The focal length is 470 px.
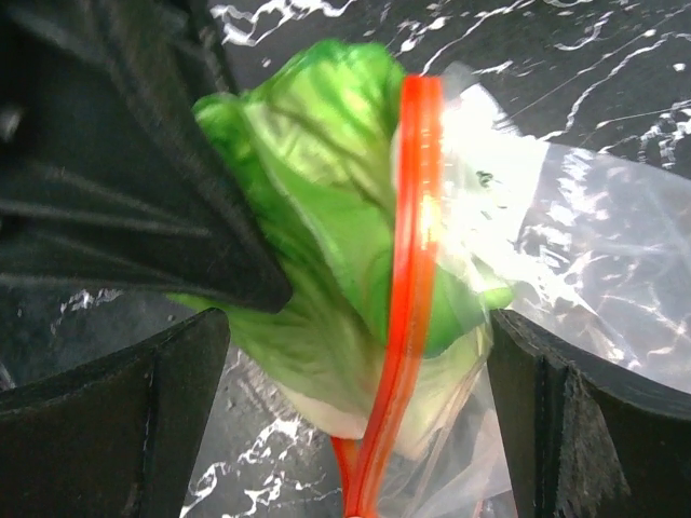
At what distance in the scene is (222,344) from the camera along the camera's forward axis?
0.479ft

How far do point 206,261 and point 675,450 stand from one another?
0.11 meters

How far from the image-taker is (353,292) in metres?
0.13

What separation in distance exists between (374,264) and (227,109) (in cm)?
5.5

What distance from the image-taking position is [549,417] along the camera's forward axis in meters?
0.09

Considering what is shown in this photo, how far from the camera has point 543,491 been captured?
0.10m

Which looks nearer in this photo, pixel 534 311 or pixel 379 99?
pixel 379 99

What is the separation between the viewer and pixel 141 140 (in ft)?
0.33

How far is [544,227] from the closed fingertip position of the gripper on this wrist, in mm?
155

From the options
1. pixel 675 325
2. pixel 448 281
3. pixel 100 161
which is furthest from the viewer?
pixel 675 325

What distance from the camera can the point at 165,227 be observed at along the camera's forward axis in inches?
4.61

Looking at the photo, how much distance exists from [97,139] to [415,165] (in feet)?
0.24

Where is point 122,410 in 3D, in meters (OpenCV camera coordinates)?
(-0.041, 0.028, 0.088)

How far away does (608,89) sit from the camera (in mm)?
262

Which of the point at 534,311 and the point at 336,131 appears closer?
the point at 336,131

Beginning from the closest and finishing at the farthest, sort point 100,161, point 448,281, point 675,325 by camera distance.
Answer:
1. point 100,161
2. point 448,281
3. point 675,325

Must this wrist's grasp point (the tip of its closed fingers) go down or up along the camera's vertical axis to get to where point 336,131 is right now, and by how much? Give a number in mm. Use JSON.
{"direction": "up", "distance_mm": 57}

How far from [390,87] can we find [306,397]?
4.19 inches

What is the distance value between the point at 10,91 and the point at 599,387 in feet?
0.39

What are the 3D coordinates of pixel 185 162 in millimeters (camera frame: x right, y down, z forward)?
(-33, -20, 100)

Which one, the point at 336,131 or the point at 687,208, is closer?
the point at 336,131

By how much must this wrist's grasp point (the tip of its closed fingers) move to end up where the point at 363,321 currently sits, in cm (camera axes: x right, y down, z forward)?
(0.2, 0.0, -0.9)

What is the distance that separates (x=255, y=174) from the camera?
0.13m

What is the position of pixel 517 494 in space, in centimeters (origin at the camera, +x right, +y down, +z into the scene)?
(4.5, 6.1, 11.7)

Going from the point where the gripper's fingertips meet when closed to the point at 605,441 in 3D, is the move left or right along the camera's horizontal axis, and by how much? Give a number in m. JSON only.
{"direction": "right", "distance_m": 0.039}

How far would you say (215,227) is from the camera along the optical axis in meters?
0.12

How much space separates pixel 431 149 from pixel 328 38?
0.583 ft
